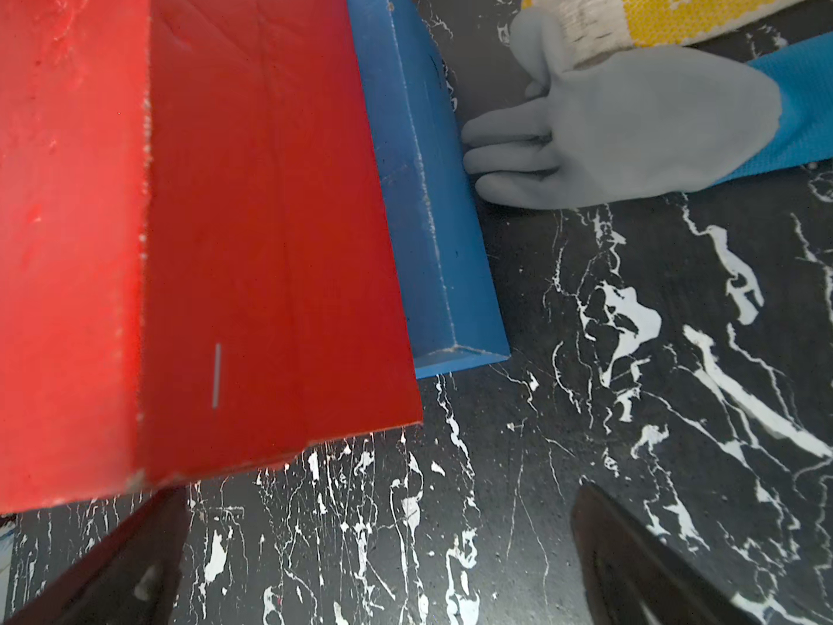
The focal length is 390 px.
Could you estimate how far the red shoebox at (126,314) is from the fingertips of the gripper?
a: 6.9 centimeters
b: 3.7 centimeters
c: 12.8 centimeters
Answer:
a: 6.9 centimeters
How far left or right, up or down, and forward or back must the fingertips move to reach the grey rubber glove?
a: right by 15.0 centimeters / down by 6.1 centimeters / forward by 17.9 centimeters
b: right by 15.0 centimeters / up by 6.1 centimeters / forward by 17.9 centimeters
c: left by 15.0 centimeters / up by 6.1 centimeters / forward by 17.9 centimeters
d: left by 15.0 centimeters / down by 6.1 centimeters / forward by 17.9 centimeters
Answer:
b: right by 15.0 centimeters / up by 6.1 centimeters / forward by 17.9 centimeters
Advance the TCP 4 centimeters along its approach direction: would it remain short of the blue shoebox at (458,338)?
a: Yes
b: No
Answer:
a: Yes
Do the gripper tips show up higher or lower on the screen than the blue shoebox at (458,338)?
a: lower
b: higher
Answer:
a: lower
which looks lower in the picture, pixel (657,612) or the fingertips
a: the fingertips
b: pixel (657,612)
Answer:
b: pixel (657,612)
